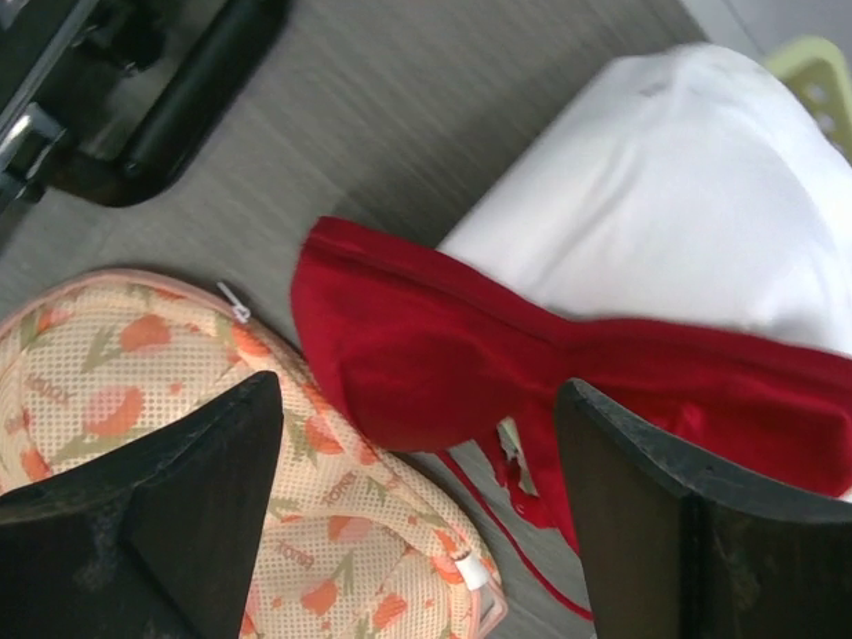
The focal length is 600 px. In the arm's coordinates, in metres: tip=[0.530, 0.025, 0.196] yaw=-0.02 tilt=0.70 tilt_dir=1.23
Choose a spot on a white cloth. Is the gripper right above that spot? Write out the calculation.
White cloth: at (681, 211)
Spot straight below the gripper: (358, 310)
Error right in the image: about 0.125 m
Error up in the image: about 0.040 m
Image right, in the arm's axes = (cos(yaw), sin(yaw)) = (cos(-0.02), sin(-0.02)) = (1.000, -0.020)
Image up, in the arm's axes = (-sin(yaw), cos(yaw)) = (0.020, 1.000)
Move = error right * image right + error up * image up = 0.125 * (1.000, -0.020) + 0.040 * (0.020, 1.000) = (0.126, 0.037) m
Target = tip + move = (0.530, 0.025) + (0.126, 0.037) = (0.656, 0.062) m
Length of the move = sqrt(0.126^2 + 0.037^2) = 0.131 m
Lined up (within 0.02 m)? 0.131 >= 0.02, so no
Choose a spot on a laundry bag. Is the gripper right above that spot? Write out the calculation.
Laundry bag: at (124, 349)
Spot straight below the gripper: (358, 310)
Error right in the image: about -0.103 m
Error up in the image: about -0.023 m
Image right, in the arm's axes = (cos(yaw), sin(yaw)) = (cos(-0.02), sin(-0.02)) = (1.000, -0.020)
Image up, in the arm's axes = (-sin(yaw), cos(yaw)) = (0.020, 1.000)
Move = error right * image right + error up * image up = -0.103 * (1.000, -0.020) + (-0.023) * (0.020, 1.000) = (-0.103, -0.021) m
Target = tip + move = (0.530, 0.025) + (-0.103, -0.021) = (0.427, 0.004) m
Length of the move = sqrt((-0.103)^2 + (-0.021)^2) = 0.105 m
Lined up (within 0.02 m)? 0.105 >= 0.02, so no
